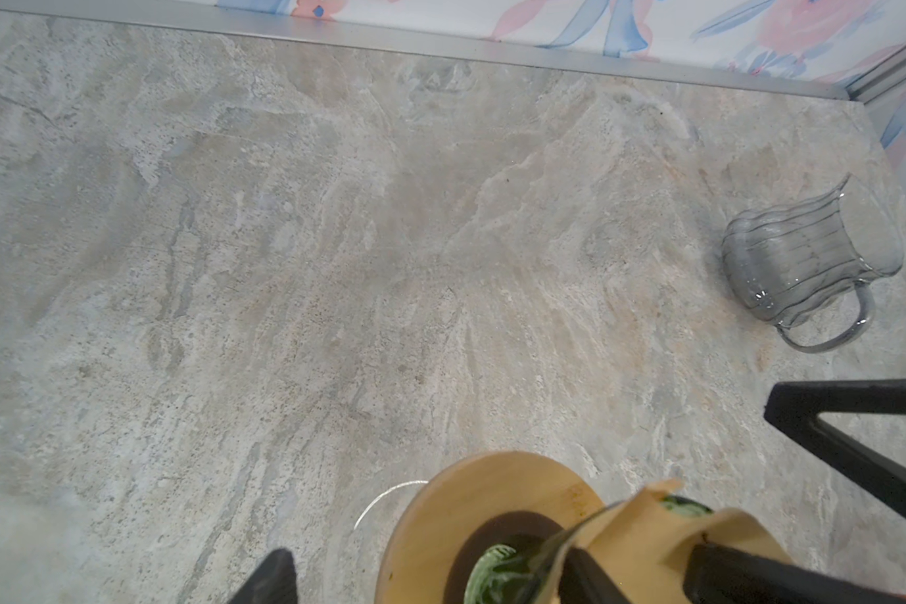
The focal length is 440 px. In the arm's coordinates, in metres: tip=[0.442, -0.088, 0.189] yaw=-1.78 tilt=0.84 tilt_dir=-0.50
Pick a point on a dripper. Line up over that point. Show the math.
Dripper: pixel (423, 583)
Going straight down, the gripper lands at: (334, 514)
Gap right in the image ≈ 0.016 m
Gap up in the image ≈ -0.013 m
Image right, in the arm's axes = (cos(yaw), sin(yaw)) = (cos(-1.78), sin(-1.78)) = (-0.208, -0.978)
Image up, in the arm's axes = (-sin(yaw), cos(yaw)) = (0.978, -0.208)
Move = gap right · image right + gap up · image up = 0.016 · (-0.208, -0.978) + (-0.013) · (0.978, -0.208) = (-0.016, -0.013) m
Goal = tip + move = (0.442, -0.088) + (-0.016, -0.013) = (0.426, -0.101) m
Distance to move = √((-0.016)² + (-0.013)²) = 0.021 m
Lined up before the move (within 0.02 m)? 0.021 ≥ 0.02, so no
